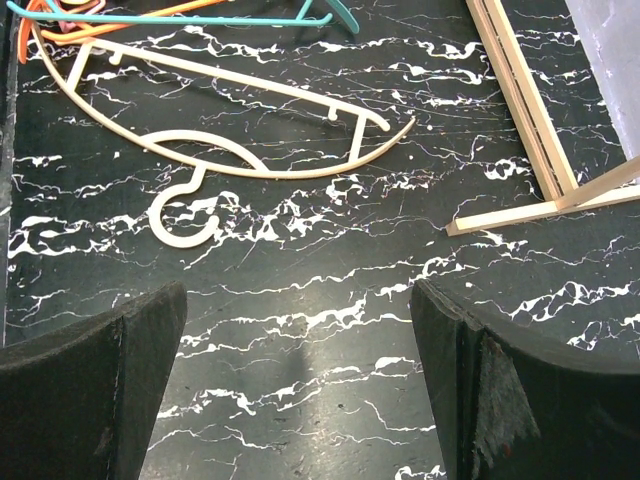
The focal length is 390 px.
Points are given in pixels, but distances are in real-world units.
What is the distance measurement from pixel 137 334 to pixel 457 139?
0.442m

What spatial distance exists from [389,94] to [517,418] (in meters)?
0.451

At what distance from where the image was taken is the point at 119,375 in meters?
0.097

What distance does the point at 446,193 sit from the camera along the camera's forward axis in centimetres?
44.3

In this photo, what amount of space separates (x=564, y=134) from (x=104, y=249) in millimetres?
547

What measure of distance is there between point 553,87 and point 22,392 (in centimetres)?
61.3

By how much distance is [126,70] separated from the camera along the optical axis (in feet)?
1.409

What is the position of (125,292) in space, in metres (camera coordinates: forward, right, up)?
(0.366, -0.183, -0.046)

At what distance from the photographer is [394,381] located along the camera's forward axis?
378 millimetres

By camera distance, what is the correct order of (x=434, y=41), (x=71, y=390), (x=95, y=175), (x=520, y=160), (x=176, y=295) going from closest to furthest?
(x=71, y=390)
(x=176, y=295)
(x=95, y=175)
(x=520, y=160)
(x=434, y=41)

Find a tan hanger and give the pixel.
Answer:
(235, 83)

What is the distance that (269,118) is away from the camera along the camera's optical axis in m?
0.438

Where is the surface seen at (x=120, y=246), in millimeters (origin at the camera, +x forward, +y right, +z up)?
(377, -193, -3)

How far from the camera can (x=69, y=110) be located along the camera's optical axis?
0.407 meters

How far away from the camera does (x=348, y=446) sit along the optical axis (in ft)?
1.171

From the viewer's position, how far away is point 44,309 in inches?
13.87

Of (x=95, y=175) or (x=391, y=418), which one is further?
(x=95, y=175)

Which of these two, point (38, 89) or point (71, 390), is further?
point (38, 89)
